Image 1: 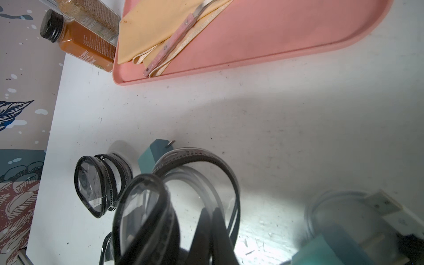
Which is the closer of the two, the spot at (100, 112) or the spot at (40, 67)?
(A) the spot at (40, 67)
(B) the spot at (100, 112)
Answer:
B
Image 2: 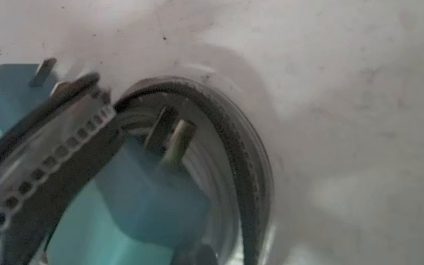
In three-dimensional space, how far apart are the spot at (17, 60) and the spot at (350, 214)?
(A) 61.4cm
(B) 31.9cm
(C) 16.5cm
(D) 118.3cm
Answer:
C
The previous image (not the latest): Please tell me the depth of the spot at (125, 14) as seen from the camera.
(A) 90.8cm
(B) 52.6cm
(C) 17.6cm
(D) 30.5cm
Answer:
D
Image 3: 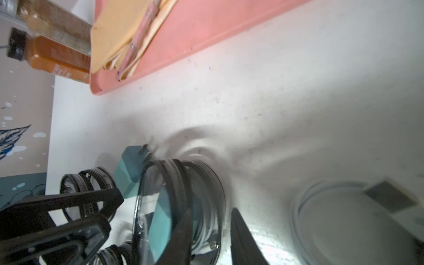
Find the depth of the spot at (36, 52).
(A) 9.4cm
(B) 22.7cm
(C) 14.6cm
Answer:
B
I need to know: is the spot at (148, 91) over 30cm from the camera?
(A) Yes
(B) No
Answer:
B
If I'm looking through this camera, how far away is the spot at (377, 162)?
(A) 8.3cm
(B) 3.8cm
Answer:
A
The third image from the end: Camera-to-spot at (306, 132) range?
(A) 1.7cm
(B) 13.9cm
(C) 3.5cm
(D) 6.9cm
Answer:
B
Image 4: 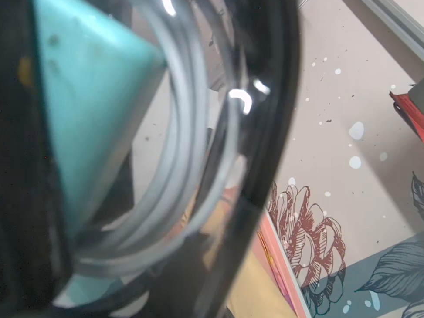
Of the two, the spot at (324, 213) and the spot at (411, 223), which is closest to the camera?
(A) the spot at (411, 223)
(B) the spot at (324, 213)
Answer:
A
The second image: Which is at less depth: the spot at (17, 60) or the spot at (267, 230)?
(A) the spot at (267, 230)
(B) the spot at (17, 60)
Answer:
A
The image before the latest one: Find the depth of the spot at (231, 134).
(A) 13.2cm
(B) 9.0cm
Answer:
A
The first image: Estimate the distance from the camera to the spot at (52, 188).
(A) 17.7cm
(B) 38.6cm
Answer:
B
